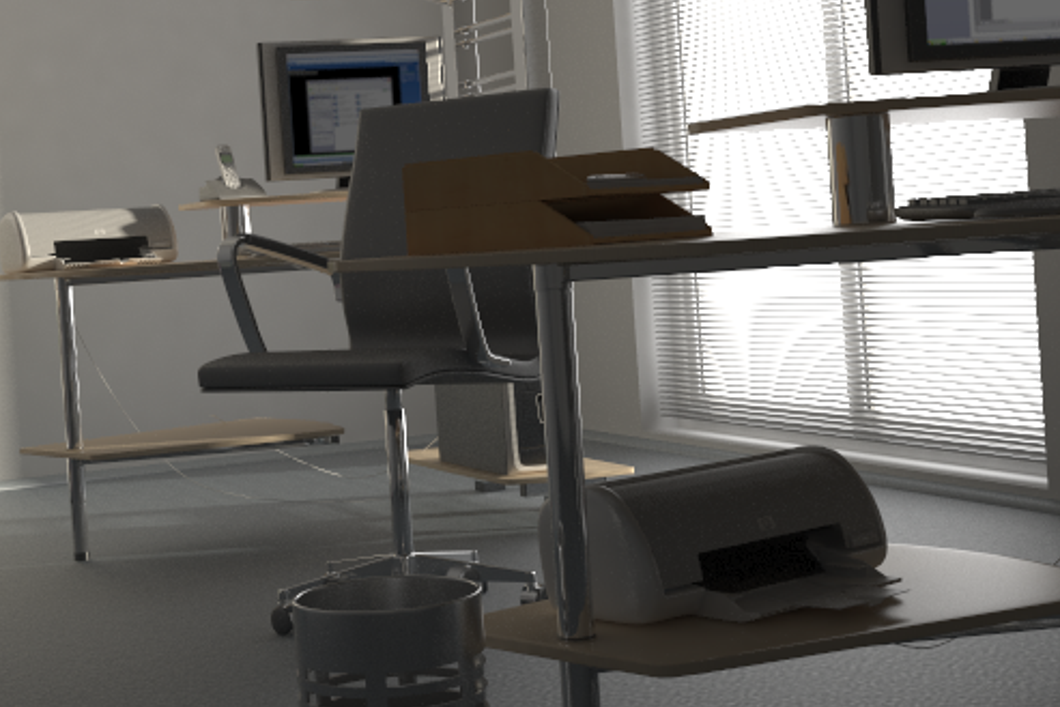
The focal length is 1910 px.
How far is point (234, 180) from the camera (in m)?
5.069
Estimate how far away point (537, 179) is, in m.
2.342
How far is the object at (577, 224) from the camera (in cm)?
237.2
